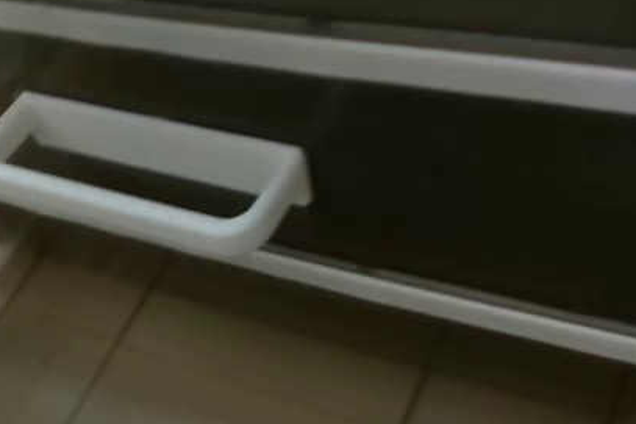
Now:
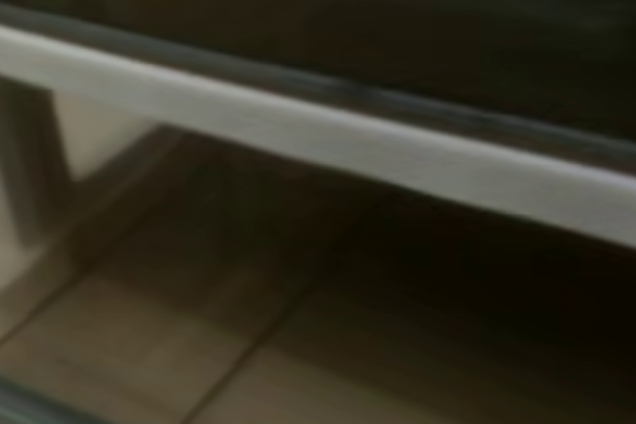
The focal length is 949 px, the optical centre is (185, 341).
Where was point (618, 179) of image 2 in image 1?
[224, 219]
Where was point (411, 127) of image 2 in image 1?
[140, 196]
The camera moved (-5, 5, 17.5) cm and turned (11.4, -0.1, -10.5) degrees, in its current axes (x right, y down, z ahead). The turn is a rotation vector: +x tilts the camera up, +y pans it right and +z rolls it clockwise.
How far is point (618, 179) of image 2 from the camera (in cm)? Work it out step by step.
Same point in image 1: (224, 219)
Lens distortion: small
Corrected for the turn = (224, 219) rotated by (-11.4, 0.1, 10.5) degrees = (230, 417)
Parallax in x = 230 − 618 = -388 px
Pixels from centre = 230 − 185 = 45 px
Depth = (focal length × move right − pixels from centre × move ahead) / parallax = (949 × (-5) − 45 × 17.5) / (-388) = (-4745 − 787.5) / (-388) = -5532.5 / (-388) = 14.3 cm
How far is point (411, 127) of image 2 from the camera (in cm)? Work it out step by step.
Same point in image 1: (140, 196)
Lens distortion: small
Corrected for the turn = (140, 196) rotated by (-11.4, 0.1, 10.5) degrees = (152, 379)
Parallax in x = 152 − 411 = -259 px
Pixels from centre = 152 − 185 = -33 px
Depth = (focal length × move right − pixels from centre × move ahead) / parallax = (949 × (-5) − (-33) × 17.5) / (-259) = (-4745 − (-577.5)) / (-259) = -4167.5 / (-259) = 16.1 cm
